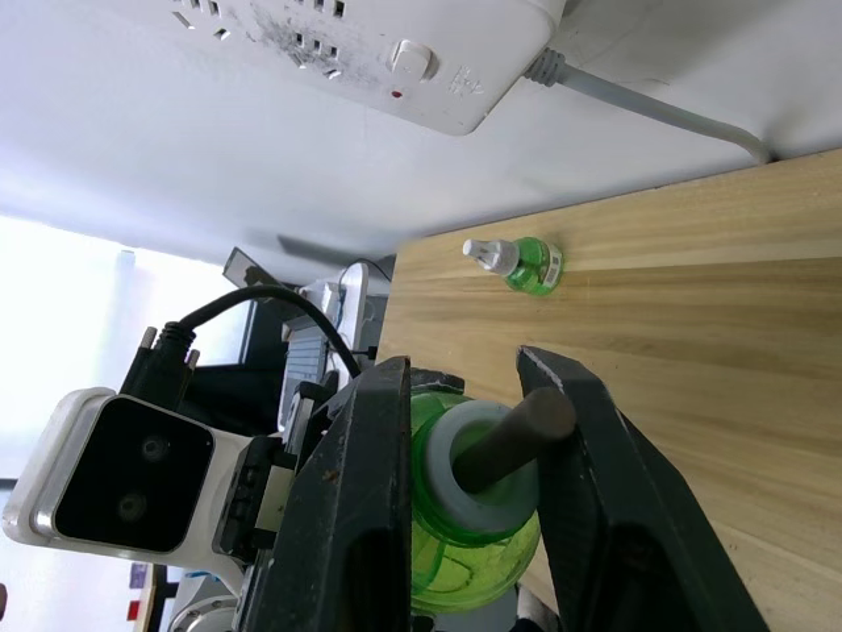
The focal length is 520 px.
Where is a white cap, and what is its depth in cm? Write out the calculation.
Pixel: (497, 256)
Opposite edges: (465, 245), (517, 262)
Size in pixels = √((517 − 465)² + (262 − 245)²) = 55 px
Real size ≈ 4.3 cm
Distance = focal length × real size ÷ size in pixels = 520 × 4.3 ÷ 55 = 40.7 cm
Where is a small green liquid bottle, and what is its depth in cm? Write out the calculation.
Pixel: (530, 263)
Opposite edges: (463, 248), (561, 273)
Size in pixels = √((561 − 463)² + (273 − 248)²) = 101 px
Real size ≈ 8.0 cm
Distance = focal length × real size ÷ size in pixels = 520 × 8.0 ÷ 101 = 41.2 cm
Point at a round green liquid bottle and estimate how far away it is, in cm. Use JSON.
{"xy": [463, 566], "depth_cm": 9.3}
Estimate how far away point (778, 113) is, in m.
0.259
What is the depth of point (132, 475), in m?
0.152
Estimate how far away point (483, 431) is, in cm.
8.6
